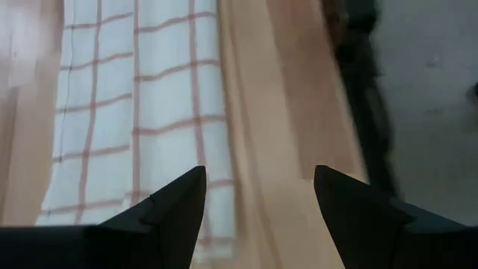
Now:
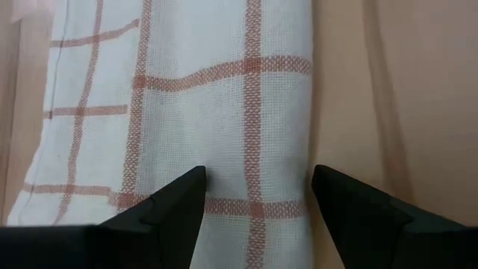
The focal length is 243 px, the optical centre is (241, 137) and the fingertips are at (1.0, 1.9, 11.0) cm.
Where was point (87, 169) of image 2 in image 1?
[94, 193]
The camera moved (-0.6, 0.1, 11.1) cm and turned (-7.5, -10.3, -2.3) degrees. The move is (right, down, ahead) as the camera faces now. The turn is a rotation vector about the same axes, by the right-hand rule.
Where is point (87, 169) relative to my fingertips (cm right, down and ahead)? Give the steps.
In image 1: (94, 193)
Lens distortion: small
Corrected for the turn = (94, 193) rotated by (7.5, 10.3, 2.3) degrees = (149, 152)
Parallax in x = 149 - 87 = 62 px
Pixels from centre = 149 - 241 = -92 px
Depth = (focal length · move right - pixels from centre · move ahead) / parallax = (243 · (-0.6) - (-92) · 11.1) / 62 = (-145.8 - (-1021.2)) / 62 = 875.4 / 62 = 14.1 cm
Right of the camera = (x - centre x) · depth / focal length = (87 - 241) · 14.1 / 243 = -8.9 cm
Down from the camera = (y - centre y) · depth / focal length = (169 - 137) · 14.1 / 243 = 1.9 cm
Offset = (right, down, depth) - fingertips = (-8.9, 1.9, 14.1) - (1.0, 1.9, 11.0) = (-9.9, 0.0, 3.1) cm
Between the fingers? no
